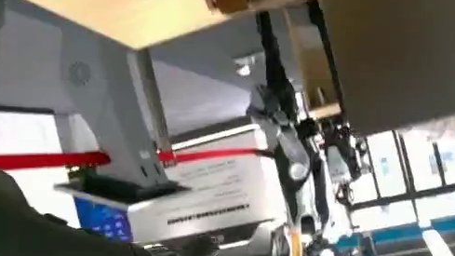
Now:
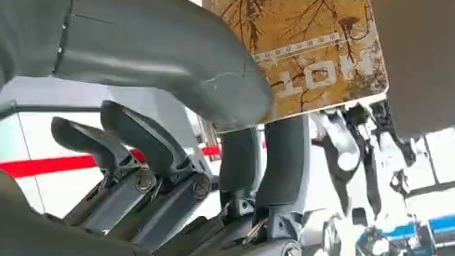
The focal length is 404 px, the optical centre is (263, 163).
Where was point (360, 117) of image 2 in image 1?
[311, 129]
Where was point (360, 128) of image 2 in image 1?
[310, 140]
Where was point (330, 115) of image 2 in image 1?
[283, 126]
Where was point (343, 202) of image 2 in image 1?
[293, 210]
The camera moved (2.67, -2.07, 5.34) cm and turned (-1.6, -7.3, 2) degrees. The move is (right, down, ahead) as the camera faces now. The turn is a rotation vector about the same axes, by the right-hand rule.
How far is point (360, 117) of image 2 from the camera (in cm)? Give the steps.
Same point in image 1: (311, 129)
Lens distortion: small
Without the rotation = (311, 129) rotated by (1.6, 7.3, -2) degrees = (363, 114)
Parallax in x = 363 - 360 = 3 px, too small to triangulate
Estimated depth: about 212.0 cm
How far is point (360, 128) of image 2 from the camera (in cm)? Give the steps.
Same point in image 1: (310, 140)
Lens distortion: small
Without the rotation = (310, 140) rotated by (1.6, 7.3, -2) degrees = (362, 125)
Parallax in y = 125 - 128 = -3 px, too small to triangulate
Estimated depth: about 211.1 cm
